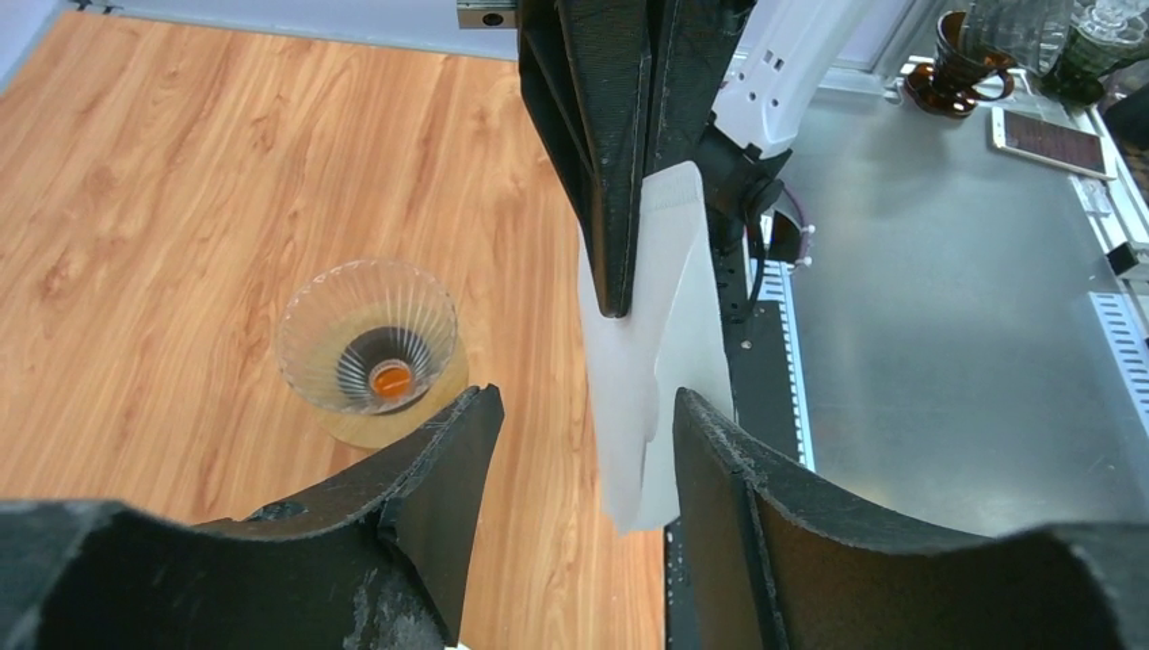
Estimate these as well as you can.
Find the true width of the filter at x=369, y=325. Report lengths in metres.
Best guess: 0.094 m.
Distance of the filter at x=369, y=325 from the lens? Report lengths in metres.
Around 0.365 m.
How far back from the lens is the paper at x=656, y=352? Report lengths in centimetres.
The paper at x=656, y=352 sits about 15.0 cm away.
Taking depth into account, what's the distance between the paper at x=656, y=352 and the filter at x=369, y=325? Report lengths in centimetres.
Best guess: 26.4 cm.
